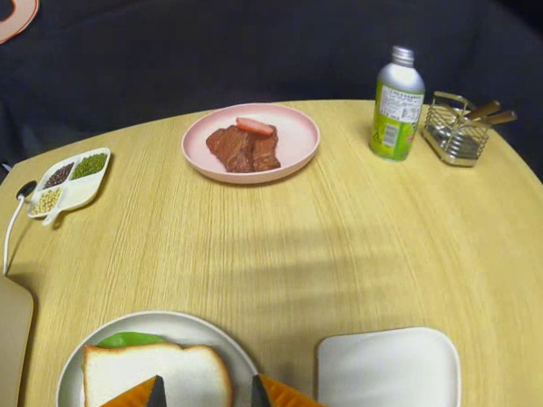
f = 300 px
Looking at the spot at (x=366, y=378) and the spot at (x=324, y=121), what sits nearer the lens is the spot at (x=366, y=378).
From the viewpoint of this photo, the spot at (x=81, y=112) is 680 millimetres away.
Measured from the camera, the round white plate @ (x=71, y=394) is 176 millimetres away.
The depth of the white rounded-square tray @ (x=389, y=377) is 212 millimetres.
In camera coordinates, the round pale wooden table @ (x=343, y=250) has a depth of 324 millimetres.
